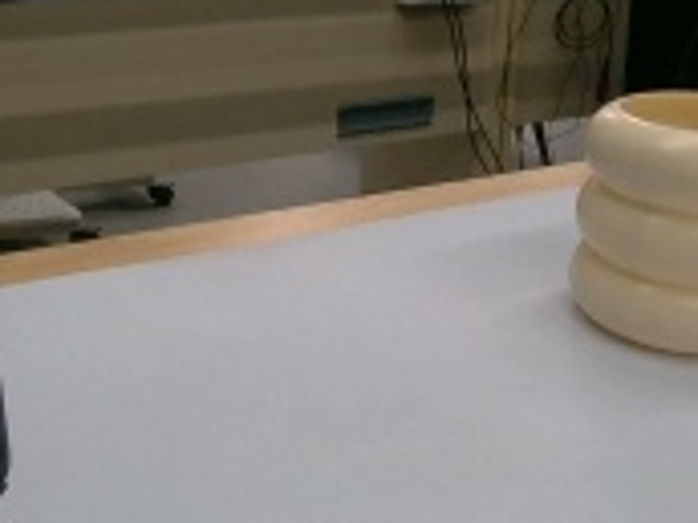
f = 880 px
Query: Find the depth of the cup @ column 695, row 220. Give it in inches. Just the number.
Result: 14.3
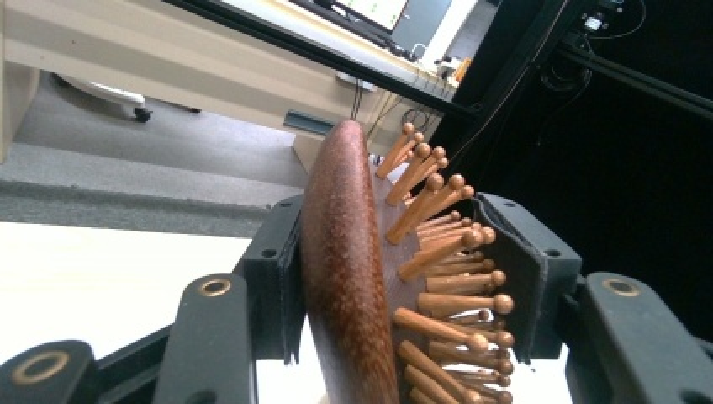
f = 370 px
Query: Find the depth of the hairbrush @ column 345, row 278. Give it in inches. Just the number.
Result: 2.7
